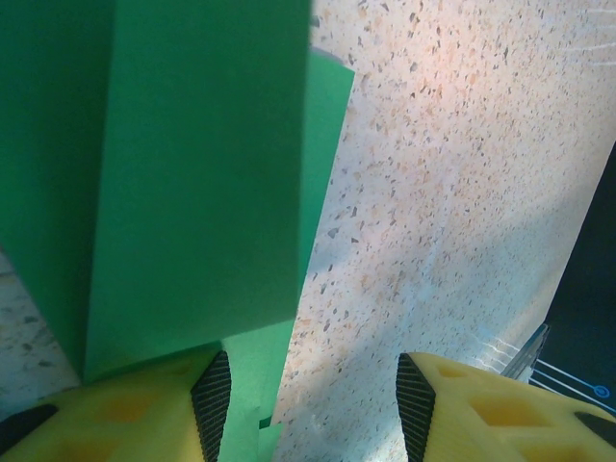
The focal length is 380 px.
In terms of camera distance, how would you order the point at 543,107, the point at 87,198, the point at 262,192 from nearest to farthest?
the point at 87,198 < the point at 262,192 < the point at 543,107

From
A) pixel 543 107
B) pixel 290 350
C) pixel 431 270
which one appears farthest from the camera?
pixel 543 107

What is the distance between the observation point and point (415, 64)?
11.1cm

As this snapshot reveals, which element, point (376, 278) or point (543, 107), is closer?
point (376, 278)

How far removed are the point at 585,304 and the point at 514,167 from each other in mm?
444

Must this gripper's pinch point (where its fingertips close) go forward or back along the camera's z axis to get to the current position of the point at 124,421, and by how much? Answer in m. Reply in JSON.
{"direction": "back", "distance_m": 0.033}

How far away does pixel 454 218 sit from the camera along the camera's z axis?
0.561 ft

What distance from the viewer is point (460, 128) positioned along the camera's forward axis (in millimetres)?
145

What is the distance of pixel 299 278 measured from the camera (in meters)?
0.107

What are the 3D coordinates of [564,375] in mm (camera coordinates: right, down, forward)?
(387, 219, 559)

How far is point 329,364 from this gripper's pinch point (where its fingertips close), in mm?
45

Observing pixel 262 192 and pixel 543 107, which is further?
pixel 543 107

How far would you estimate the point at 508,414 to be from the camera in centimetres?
6.7

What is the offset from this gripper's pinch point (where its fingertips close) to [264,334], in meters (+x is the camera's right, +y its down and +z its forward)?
(-0.013, -0.006, 0.010)

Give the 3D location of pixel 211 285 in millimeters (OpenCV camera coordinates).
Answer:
(-22, 12, 85)

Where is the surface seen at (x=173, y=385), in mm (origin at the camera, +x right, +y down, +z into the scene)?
(-25, 29, 71)

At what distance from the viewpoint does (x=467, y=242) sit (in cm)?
19.3

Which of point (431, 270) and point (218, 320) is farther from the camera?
point (431, 270)

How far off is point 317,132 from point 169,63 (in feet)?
0.129

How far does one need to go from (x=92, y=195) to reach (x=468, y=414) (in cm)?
7.2

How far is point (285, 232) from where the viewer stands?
96mm

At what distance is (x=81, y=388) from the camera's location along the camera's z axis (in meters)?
0.070

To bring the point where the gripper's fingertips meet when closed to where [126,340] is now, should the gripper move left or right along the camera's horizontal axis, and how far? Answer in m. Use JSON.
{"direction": "left", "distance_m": 0.037}

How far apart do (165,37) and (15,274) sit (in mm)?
45

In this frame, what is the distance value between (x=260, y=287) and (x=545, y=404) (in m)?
0.064

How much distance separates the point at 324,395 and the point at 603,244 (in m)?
0.533

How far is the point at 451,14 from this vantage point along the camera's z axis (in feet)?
0.379
